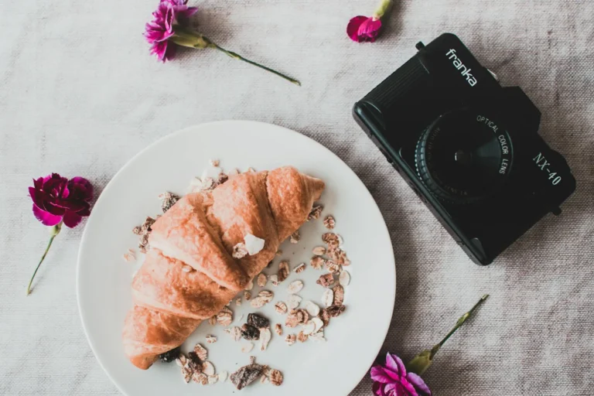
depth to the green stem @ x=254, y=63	0.546 metres
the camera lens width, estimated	0.058 metres
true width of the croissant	0.068 metres
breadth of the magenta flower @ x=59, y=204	0.043 metres
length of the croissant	0.157 metres
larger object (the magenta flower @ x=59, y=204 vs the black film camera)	the black film camera
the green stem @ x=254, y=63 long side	0.069 metres
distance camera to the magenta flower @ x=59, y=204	0.535 metres
